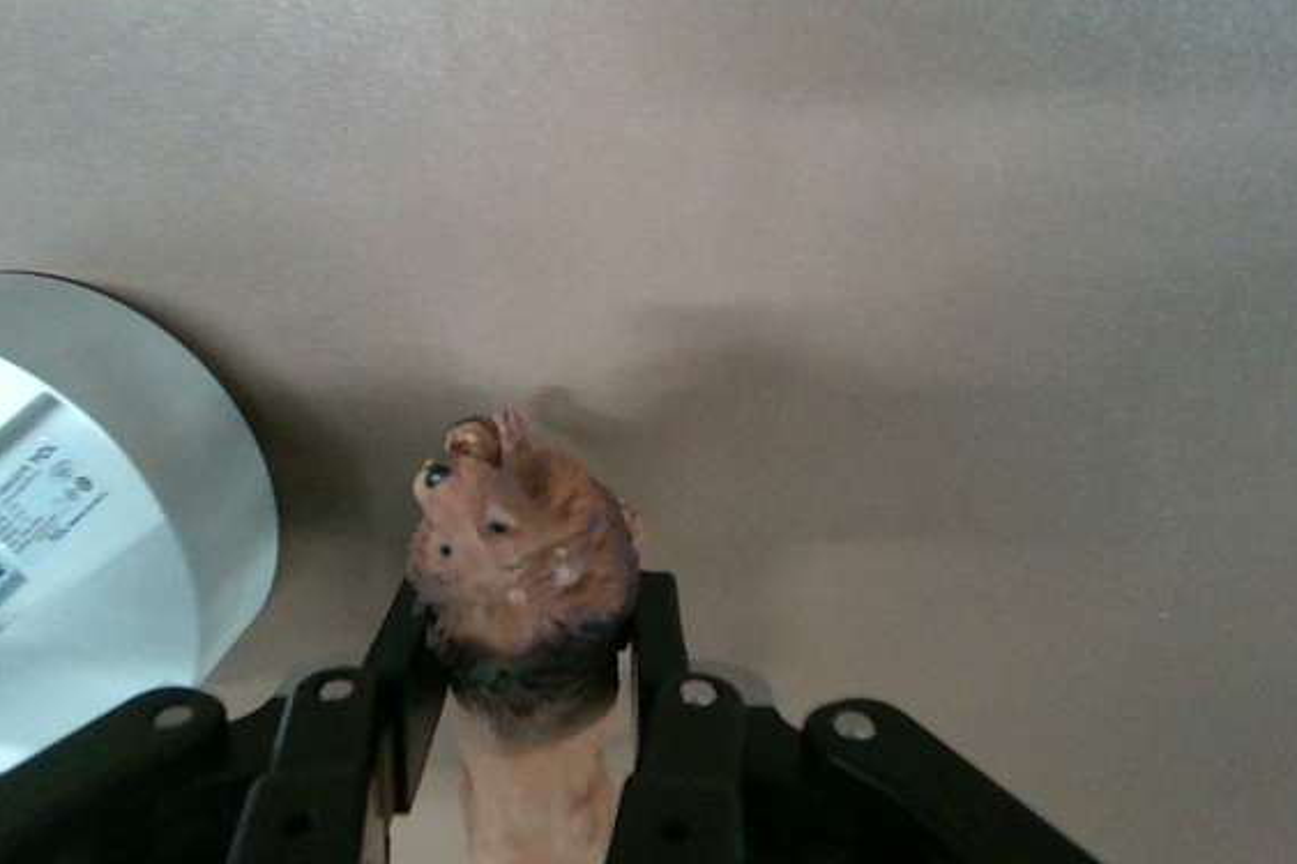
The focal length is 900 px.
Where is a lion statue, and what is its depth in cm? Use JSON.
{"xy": [519, 577], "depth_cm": 11.9}
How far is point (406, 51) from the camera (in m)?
0.179
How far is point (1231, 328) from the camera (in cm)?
17.4
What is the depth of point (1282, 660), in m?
0.197
